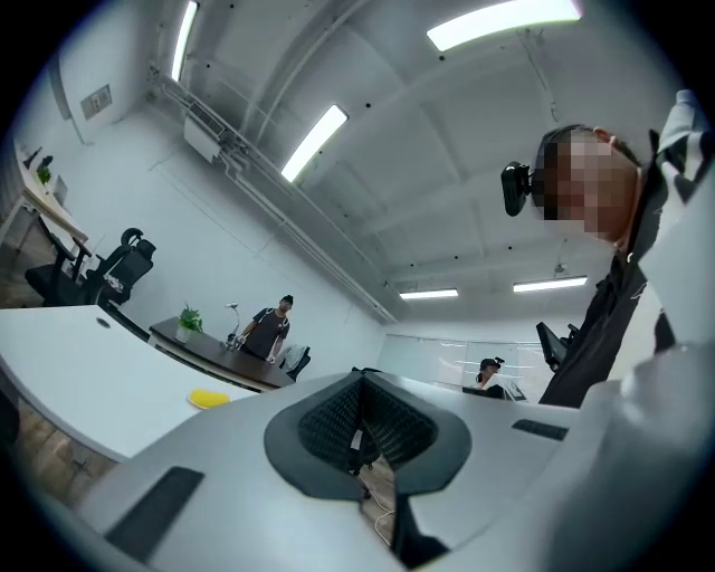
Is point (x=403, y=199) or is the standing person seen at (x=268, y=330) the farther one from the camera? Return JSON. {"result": "point (x=403, y=199)"}
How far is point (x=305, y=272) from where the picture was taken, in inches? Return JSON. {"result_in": 140.9}
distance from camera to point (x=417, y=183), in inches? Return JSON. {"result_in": 95.7}
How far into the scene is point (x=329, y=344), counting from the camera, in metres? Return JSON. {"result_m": 3.803}
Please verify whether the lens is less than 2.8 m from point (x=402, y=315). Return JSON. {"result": false}
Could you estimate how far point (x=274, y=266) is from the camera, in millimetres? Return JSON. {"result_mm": 3096}
